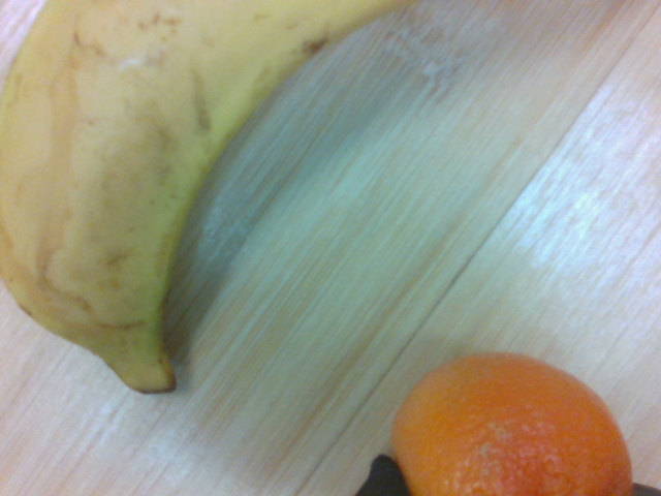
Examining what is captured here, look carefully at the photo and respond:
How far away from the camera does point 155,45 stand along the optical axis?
5.71 inches

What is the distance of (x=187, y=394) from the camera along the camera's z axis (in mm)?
213

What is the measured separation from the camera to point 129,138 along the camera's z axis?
0.15m

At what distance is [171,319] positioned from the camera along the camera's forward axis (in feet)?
0.69

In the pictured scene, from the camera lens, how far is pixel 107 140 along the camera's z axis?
5.81 inches

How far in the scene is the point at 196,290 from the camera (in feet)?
0.70
